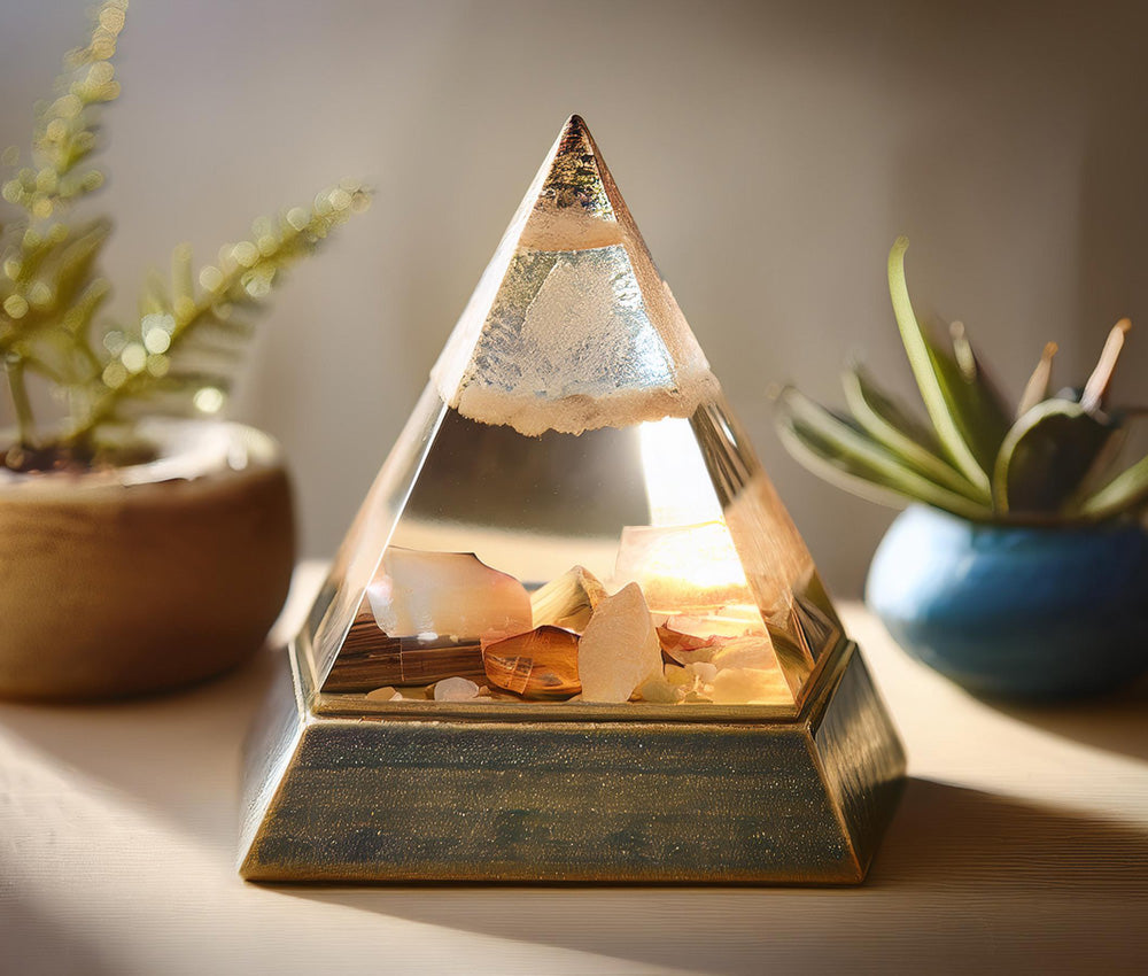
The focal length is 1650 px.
| the dark speckled base at pixel (575, 796) z-depth | 26.8 cm |
| point-to-point distance the green succulent leaf at pixel (951, 386)–the dark speckled base at pixel (575, 796) | 13.3 cm |
| depth at the fern frond at pixel (206, 317) | 34.3 cm |
| measured depth of the spot at pixel (114, 698) | 34.1 cm |
| direct distance the fern frond at pixel (206, 317)–the pyramid apex at pixel (573, 312) | 10.4 cm |
